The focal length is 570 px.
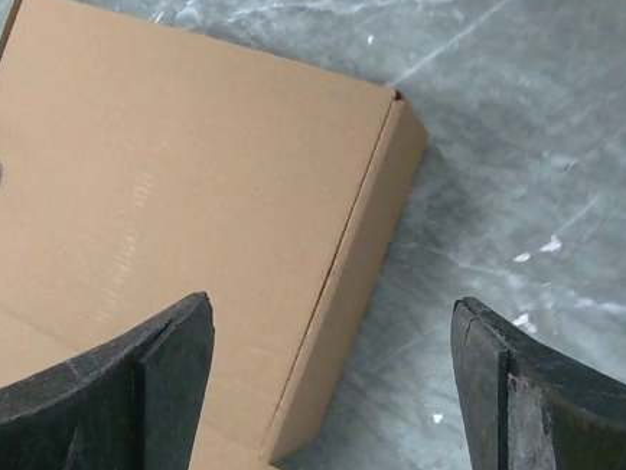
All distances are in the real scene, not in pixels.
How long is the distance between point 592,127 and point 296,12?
0.202m

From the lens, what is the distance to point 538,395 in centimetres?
7.9

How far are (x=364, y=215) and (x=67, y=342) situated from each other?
0.176 meters

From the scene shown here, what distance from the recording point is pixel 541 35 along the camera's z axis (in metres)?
0.295

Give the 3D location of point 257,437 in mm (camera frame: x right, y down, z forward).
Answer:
(-26, 95, 268)

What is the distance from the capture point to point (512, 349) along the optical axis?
9.9cm

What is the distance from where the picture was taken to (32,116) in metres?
0.345

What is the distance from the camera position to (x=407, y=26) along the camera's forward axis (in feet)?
1.094

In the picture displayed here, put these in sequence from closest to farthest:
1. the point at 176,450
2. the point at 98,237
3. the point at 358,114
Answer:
the point at 176,450, the point at 358,114, the point at 98,237

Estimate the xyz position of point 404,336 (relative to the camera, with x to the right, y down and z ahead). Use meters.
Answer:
(0.050, 0.056, 0.308)

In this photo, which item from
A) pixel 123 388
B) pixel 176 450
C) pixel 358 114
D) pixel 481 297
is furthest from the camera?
pixel 481 297

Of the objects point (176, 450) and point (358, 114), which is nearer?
point (176, 450)

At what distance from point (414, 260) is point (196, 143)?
0.132m

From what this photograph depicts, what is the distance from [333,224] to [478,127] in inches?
4.13

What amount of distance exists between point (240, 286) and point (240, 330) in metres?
0.022

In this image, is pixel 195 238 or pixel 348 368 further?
pixel 348 368

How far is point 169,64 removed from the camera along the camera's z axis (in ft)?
1.028

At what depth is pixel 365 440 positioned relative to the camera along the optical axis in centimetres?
31.0

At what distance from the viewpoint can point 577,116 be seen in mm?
281

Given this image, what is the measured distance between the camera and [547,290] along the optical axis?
0.907 ft

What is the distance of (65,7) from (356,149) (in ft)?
0.679

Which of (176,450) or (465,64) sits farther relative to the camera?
(465,64)

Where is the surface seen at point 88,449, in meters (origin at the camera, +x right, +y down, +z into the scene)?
(-0.032, 0.030, 0.082)
